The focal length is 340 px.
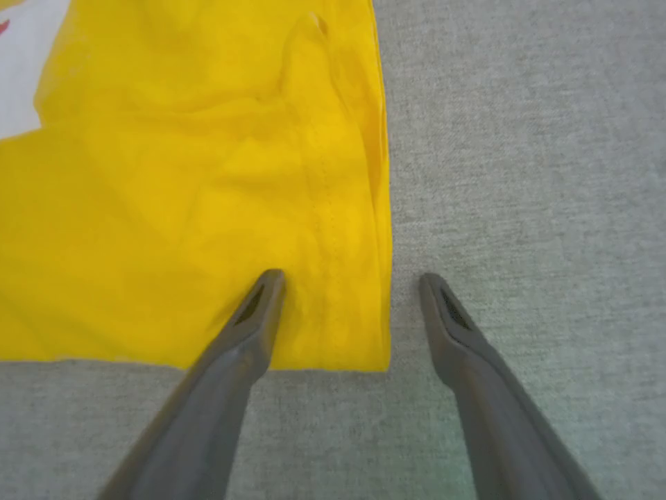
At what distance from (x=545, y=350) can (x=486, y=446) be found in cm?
4.0

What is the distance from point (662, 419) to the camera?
8.1 cm

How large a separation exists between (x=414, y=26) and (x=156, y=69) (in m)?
0.10

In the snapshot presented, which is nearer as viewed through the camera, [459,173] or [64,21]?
[459,173]

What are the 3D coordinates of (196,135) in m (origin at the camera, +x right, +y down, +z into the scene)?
(-0.047, -0.039, 0.118)

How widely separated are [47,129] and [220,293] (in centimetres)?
9.9

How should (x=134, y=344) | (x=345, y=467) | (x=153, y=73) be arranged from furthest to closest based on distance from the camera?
(x=153, y=73)
(x=134, y=344)
(x=345, y=467)

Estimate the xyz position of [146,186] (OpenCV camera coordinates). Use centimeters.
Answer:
(-6.3, -2.1, 11.5)

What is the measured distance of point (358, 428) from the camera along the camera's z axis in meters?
0.09

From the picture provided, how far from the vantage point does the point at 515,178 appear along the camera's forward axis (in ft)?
0.33

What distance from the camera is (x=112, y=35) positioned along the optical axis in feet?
0.46

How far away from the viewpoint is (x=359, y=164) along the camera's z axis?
10.5cm

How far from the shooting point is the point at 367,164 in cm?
10.5

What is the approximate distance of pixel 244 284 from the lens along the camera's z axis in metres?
0.11

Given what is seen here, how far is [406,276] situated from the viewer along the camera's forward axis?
98 mm

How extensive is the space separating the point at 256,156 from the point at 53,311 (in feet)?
0.28

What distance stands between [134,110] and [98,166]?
25 mm

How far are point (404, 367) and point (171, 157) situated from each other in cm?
10.0

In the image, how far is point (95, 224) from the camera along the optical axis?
4.68 inches

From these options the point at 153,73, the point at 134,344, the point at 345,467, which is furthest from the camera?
the point at 153,73

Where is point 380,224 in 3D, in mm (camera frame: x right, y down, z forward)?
(14, -7, 102)

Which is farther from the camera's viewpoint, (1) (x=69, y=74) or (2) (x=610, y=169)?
(1) (x=69, y=74)
